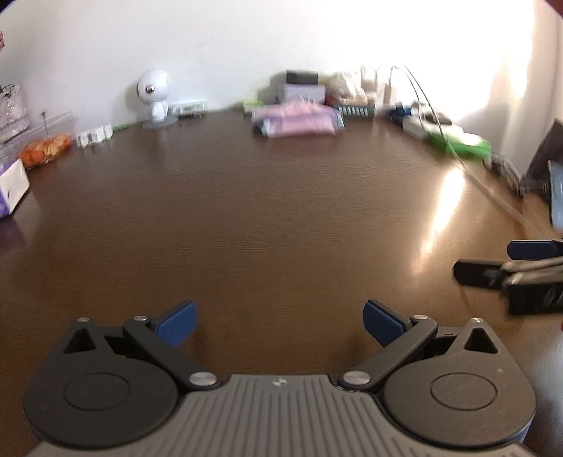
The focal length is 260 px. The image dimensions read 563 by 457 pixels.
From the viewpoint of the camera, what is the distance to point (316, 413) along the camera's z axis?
48 millimetres

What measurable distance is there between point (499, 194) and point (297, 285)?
358mm

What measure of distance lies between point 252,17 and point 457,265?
0.615 metres

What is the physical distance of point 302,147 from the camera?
369 mm

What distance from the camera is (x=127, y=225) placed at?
0.228m

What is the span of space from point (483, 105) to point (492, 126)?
0.328ft

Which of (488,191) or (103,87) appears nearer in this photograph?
(488,191)

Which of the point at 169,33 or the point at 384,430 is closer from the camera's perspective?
the point at 384,430

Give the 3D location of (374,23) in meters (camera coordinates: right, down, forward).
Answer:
(0.230, -0.523, 0.448)

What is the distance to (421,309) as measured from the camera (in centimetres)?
15.8

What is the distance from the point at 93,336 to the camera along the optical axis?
0.071 metres

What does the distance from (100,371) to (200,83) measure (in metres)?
0.635

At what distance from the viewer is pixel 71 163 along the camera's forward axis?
0.377m

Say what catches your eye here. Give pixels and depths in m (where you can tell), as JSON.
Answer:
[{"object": "tissue box", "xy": [11, 186]}, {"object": "dark wooden table", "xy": [264, 218], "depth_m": 0.235}, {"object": "white figurine", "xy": [155, 95], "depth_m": 0.437}, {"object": "folded pink garment", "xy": [297, 121], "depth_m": 0.401}, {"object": "orange bag", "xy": [46, 149]}]

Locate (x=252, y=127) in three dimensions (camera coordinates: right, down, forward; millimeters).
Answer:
(-50, -199, 447)

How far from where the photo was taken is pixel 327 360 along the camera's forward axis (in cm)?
13.5

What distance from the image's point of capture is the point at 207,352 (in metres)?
0.138

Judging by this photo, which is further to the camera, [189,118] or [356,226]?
[189,118]
